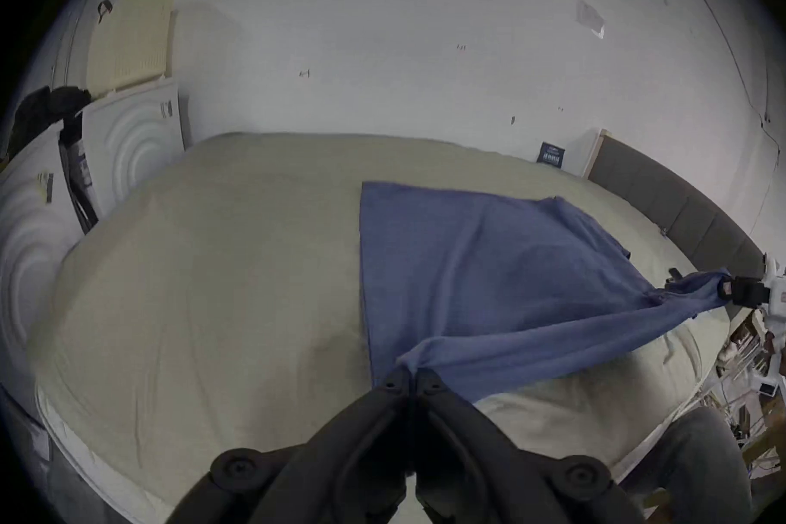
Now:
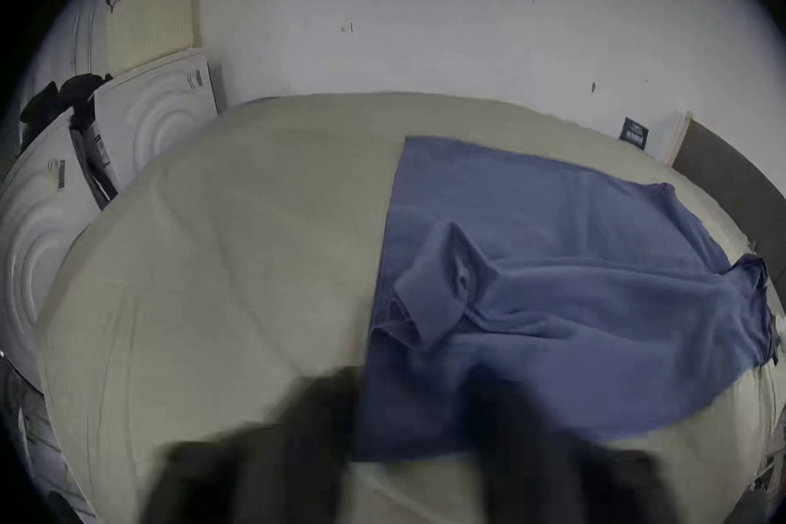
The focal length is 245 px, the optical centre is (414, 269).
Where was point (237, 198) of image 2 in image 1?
[255, 224]
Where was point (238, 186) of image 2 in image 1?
[251, 216]
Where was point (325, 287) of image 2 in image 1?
[336, 271]
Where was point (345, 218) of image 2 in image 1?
[337, 237]
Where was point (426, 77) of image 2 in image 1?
[372, 119]
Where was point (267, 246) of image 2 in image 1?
[293, 253]
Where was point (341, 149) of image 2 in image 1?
[320, 191]
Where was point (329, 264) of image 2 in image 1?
[335, 260]
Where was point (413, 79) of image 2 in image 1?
[360, 121]
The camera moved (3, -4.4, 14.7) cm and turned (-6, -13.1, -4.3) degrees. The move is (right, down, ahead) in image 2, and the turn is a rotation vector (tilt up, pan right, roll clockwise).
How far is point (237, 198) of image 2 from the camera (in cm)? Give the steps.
In image 1: (255, 224)
Lens distortion: too large to triangulate
Depth by eye ~ 20.9 cm
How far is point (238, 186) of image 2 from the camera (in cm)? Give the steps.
In image 1: (251, 216)
Lens distortion: too large to triangulate
Depth by eye ~ 22.5 cm
